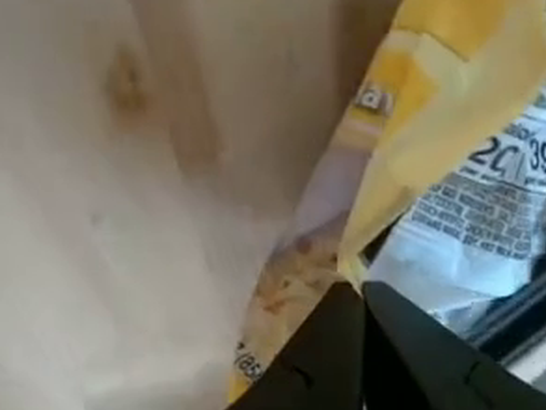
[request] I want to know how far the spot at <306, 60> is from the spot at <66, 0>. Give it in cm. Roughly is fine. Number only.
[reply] 6
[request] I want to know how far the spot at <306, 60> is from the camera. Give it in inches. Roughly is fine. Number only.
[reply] 6
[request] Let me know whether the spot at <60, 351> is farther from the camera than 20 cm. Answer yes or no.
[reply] no
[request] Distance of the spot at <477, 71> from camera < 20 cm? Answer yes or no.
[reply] yes
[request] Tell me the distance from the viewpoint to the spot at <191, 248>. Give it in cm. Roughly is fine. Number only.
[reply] 16
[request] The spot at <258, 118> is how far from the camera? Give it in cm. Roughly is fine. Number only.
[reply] 14
